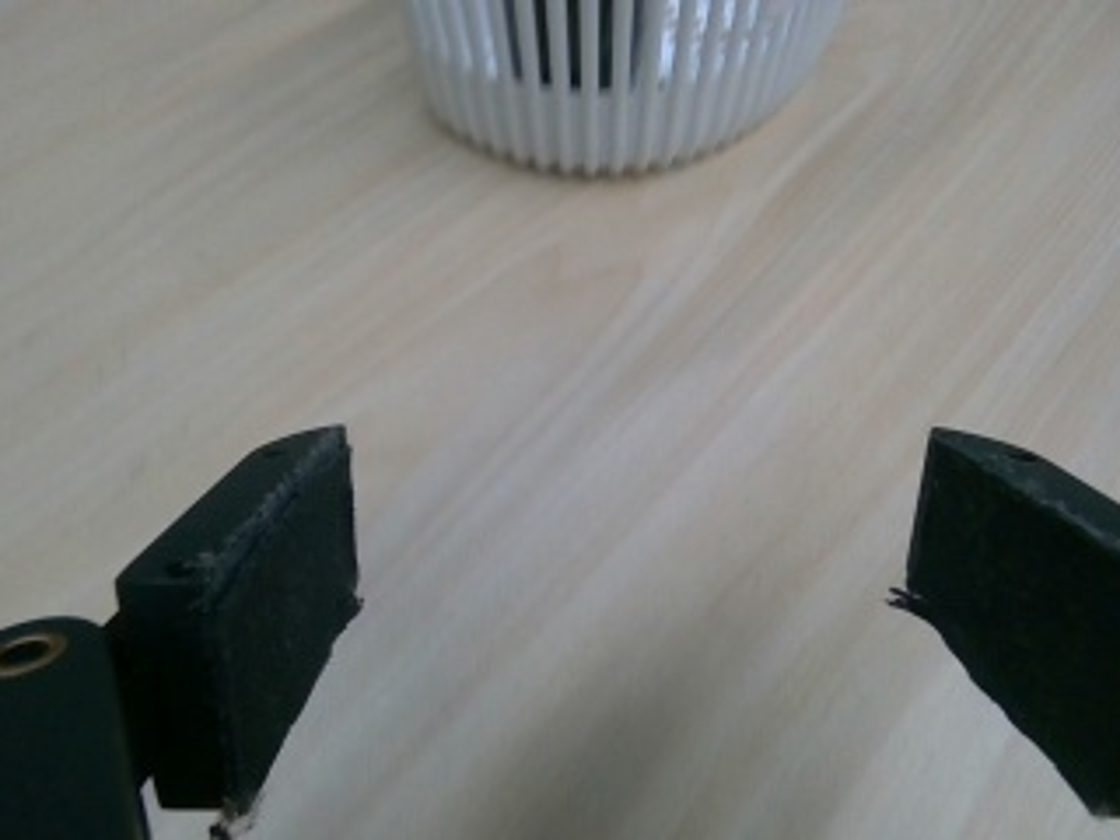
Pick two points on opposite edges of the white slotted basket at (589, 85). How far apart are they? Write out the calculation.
Actual size ≈ 11.1 cm
Opposite edges: (425, 87), (796, 87)
Apparent size = 796 - 425 = 371 px
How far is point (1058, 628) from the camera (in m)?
0.076
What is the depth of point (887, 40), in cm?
26.3
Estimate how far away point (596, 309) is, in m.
0.202
